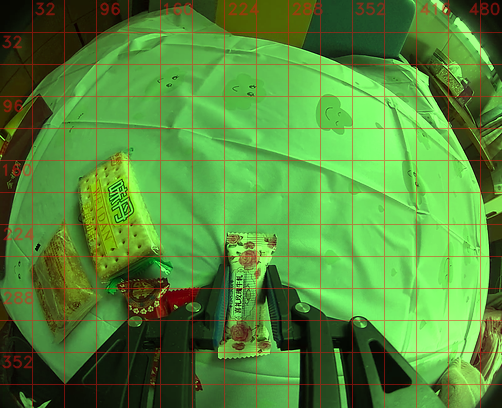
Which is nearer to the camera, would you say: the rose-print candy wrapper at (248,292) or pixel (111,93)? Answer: rose-print candy wrapper at (248,292)
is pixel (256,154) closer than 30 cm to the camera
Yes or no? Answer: yes
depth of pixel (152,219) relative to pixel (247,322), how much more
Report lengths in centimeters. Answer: 2.7
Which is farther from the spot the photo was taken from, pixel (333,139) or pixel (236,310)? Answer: pixel (333,139)
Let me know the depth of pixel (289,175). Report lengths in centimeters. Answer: 14.7
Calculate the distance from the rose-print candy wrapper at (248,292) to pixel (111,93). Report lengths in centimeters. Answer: 27.1
